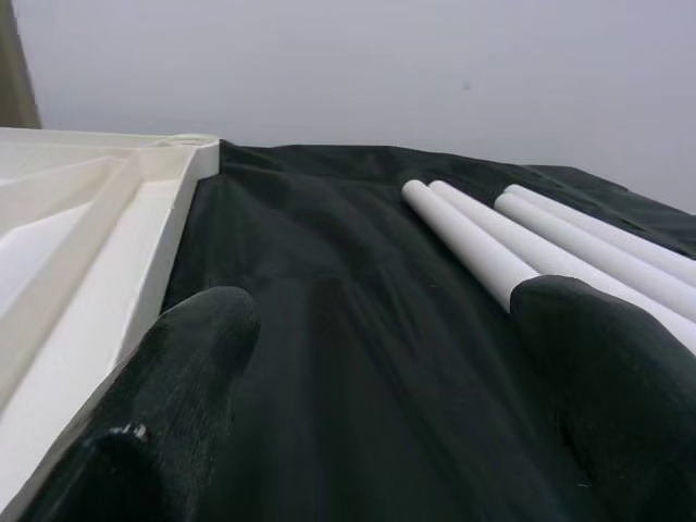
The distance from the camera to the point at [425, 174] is 19.3 inches.
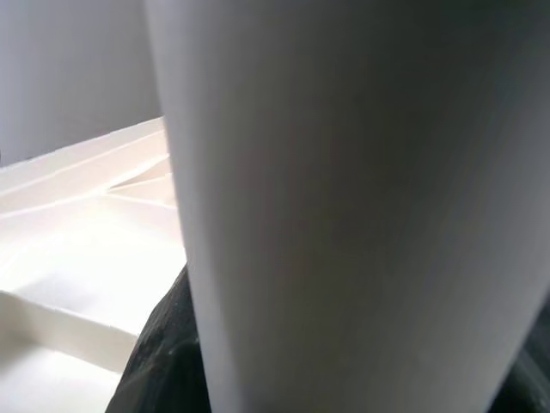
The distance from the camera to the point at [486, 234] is 2.1 inches.
